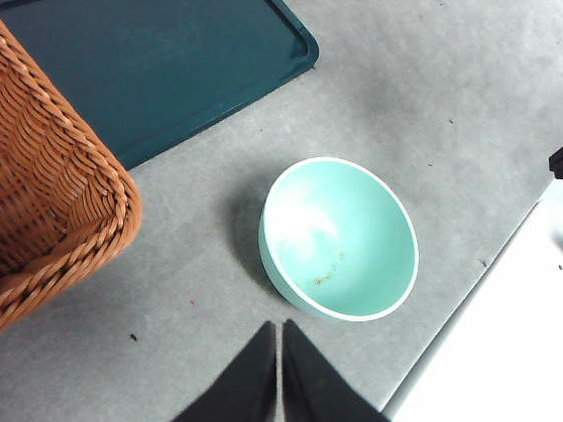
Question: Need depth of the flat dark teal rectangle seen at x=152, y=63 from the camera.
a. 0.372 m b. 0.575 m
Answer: a

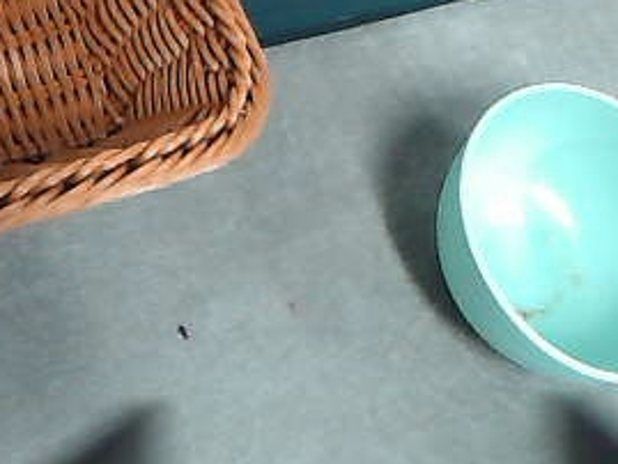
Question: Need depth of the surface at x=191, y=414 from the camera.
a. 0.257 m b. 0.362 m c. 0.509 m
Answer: b

